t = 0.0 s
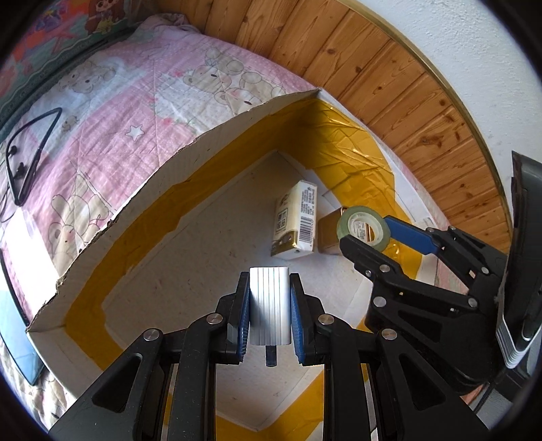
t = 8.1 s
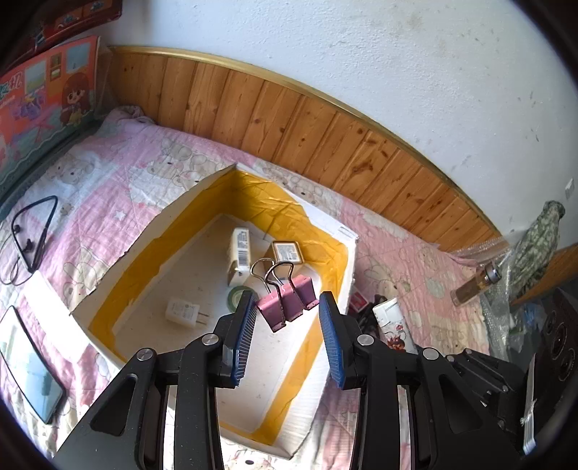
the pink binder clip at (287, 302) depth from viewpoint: 12.6 cm
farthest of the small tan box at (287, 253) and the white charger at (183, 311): The small tan box
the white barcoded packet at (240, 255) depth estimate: 30.4 cm
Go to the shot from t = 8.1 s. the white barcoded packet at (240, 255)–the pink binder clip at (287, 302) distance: 18.9 cm
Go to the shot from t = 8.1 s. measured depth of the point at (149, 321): 24.2 cm
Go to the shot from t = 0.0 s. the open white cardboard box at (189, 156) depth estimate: 11.4 cm
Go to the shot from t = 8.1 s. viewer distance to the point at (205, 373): 6.0 cm
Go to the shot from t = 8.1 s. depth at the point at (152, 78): 39.9 cm
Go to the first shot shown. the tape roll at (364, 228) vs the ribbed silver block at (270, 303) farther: The tape roll
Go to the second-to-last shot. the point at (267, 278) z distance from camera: 10.4 cm
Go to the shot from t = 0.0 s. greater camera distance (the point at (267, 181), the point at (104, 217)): The point at (267, 181)
